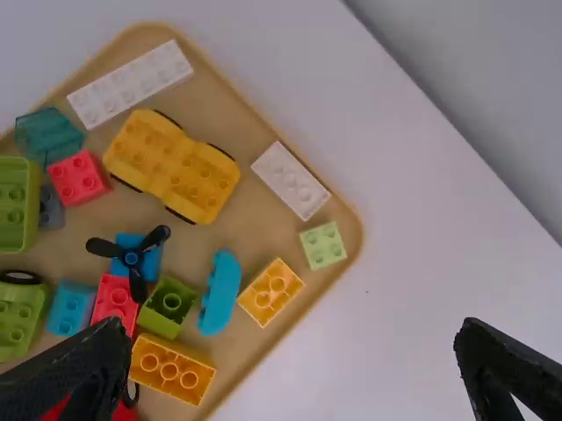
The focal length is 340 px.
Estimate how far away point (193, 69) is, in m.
0.290
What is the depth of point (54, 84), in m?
0.277
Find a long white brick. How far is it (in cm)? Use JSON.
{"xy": [130, 84], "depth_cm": 27.5}
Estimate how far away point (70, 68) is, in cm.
27.9
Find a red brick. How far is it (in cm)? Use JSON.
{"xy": [79, 176], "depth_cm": 25.6}
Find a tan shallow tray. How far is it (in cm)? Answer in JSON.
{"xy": [255, 215], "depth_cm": 29.2}
